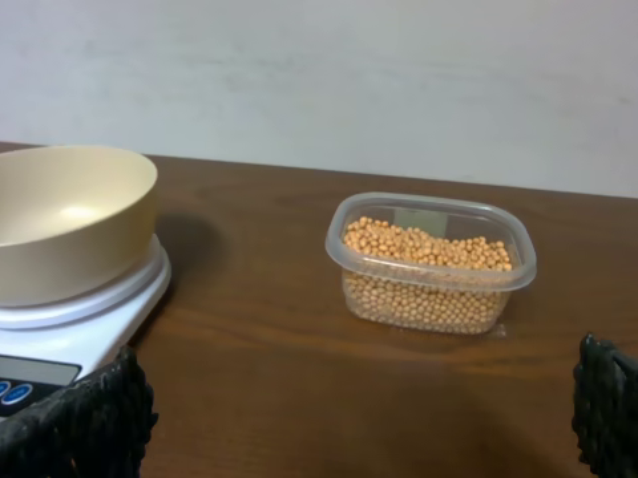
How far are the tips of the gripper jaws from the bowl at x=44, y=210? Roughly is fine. 39 cm
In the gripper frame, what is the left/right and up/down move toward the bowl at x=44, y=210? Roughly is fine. left by 27 cm; down by 6 cm
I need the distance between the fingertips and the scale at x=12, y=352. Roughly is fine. 29 cm
